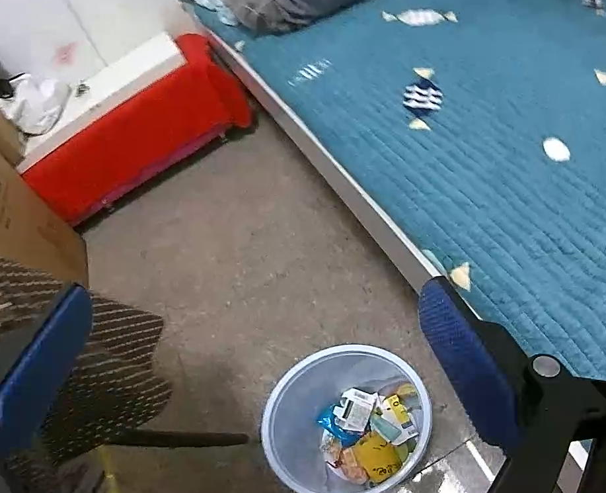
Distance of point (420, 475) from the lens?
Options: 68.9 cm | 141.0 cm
68.9 cm

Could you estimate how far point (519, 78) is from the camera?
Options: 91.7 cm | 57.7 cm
57.7 cm

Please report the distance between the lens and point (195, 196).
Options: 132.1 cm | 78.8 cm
132.1 cm

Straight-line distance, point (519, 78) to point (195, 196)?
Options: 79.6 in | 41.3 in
41.3 in

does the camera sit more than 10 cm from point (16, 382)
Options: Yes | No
No

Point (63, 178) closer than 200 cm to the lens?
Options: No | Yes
Yes

